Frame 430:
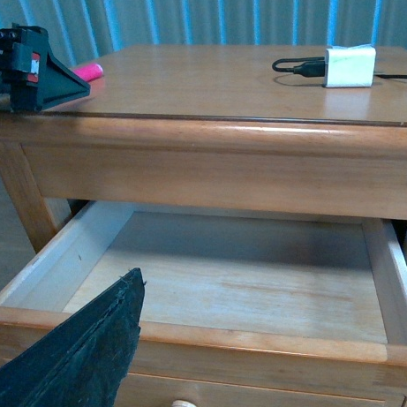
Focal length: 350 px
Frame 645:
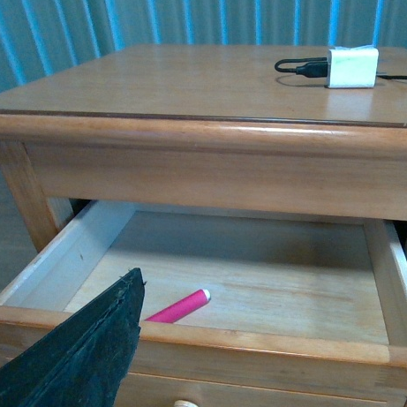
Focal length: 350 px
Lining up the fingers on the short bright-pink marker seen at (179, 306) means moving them 9 cm left and 22 cm down.
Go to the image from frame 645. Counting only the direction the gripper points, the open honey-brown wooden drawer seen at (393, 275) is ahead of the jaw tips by 18 cm.
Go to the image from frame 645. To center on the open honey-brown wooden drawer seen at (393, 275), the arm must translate right.
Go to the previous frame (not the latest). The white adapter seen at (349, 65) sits 31 cm from the gripper's fingertips.
